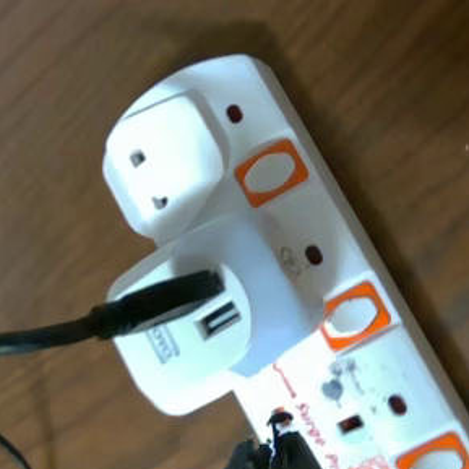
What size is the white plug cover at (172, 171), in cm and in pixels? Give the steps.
Physical span ~ 4.3 cm
Edge pixels: (141, 111), (195, 215)
Span in the image = sqrt((195 - 141)**2 + (215 - 111)**2) = 117 px
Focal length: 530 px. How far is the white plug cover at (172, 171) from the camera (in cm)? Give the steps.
Distance from the camera = focal length * physical span / span in the image = 530 * 4.3 / 117 = 19.5 cm
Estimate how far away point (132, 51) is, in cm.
22.3
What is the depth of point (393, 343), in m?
0.170
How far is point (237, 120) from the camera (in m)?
0.181
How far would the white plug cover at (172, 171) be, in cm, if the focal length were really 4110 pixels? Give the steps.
Distance from the camera = focal length * physical span / span in the image = 4110 * 4.3 / 117 = 151.1 cm
